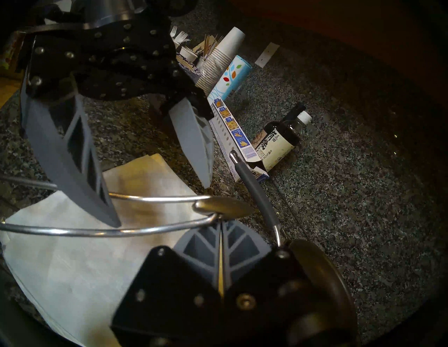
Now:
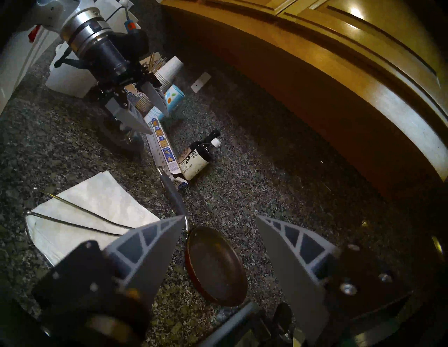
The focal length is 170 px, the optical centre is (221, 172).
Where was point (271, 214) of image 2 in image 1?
[392, 219]
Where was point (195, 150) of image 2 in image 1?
[274, 131]
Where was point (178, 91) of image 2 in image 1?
[244, 62]
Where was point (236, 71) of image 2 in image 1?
[312, 33]
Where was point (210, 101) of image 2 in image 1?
[282, 73]
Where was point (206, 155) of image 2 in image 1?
[291, 136]
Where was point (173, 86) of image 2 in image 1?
[237, 57]
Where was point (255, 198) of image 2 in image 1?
[367, 196]
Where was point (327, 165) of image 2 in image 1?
out of view
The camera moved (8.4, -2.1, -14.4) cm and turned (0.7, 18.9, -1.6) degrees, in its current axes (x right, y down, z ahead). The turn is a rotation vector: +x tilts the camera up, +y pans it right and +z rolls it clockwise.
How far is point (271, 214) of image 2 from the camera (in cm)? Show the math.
In image 1: (392, 219)
Lens distortion: too large to triangulate
Estimated depth: about 52.3 cm
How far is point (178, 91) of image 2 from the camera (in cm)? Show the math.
In image 1: (244, 62)
Lens distortion: too large to triangulate
Estimated depth: about 64.9 cm
